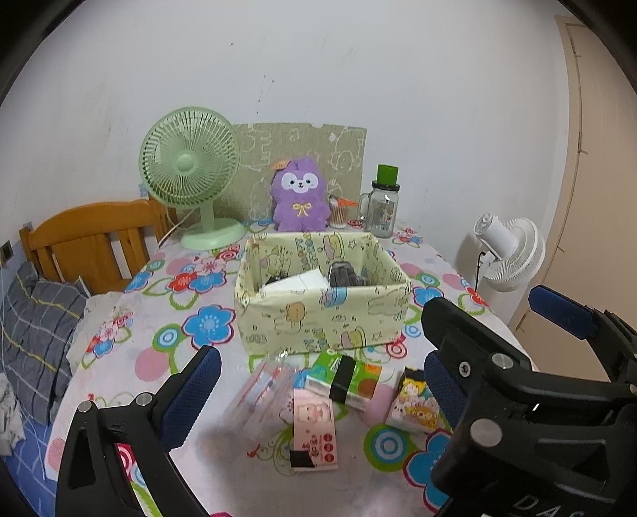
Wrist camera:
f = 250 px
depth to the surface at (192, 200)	43.6 centimeters.
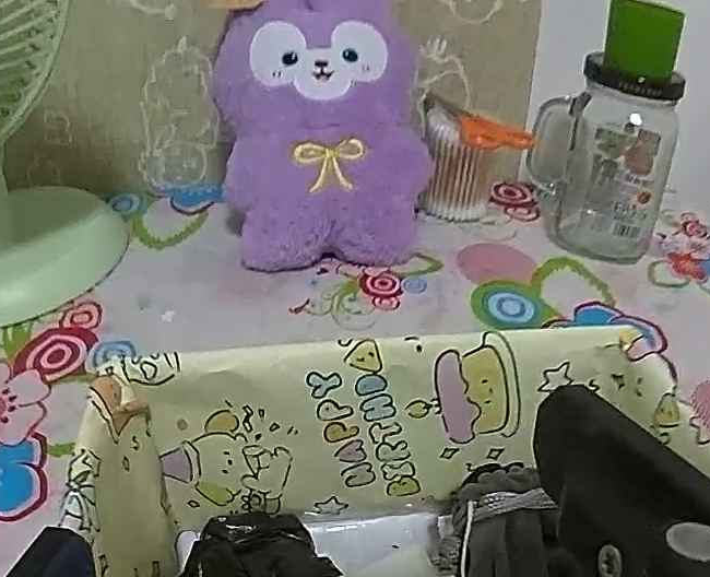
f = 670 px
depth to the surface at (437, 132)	48.0 centimeters.
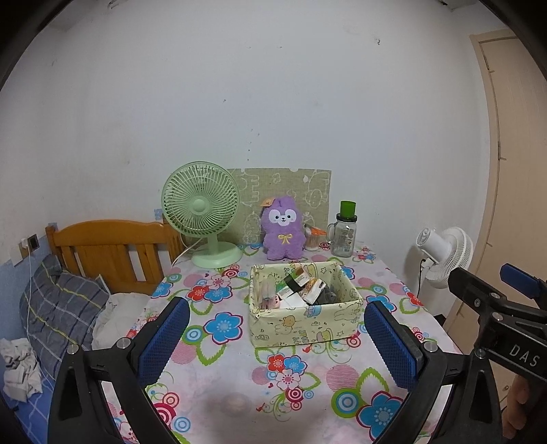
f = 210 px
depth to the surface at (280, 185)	73.7 centimeters.
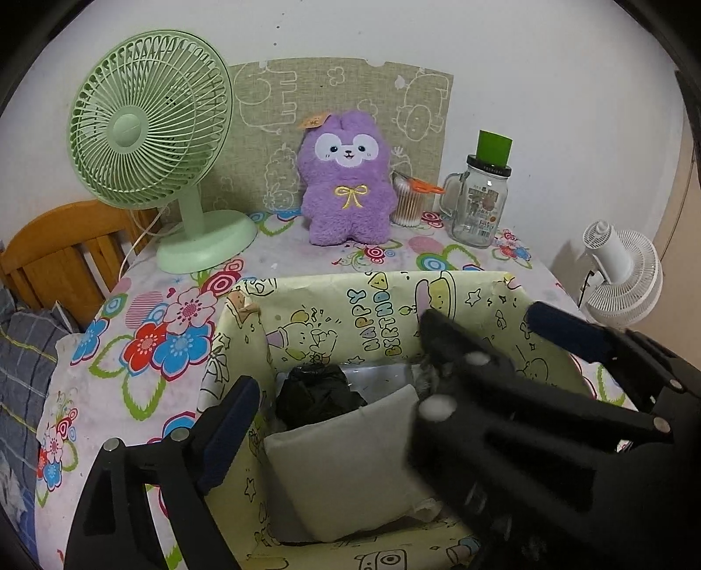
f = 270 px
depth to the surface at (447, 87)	33.3 centimeters.
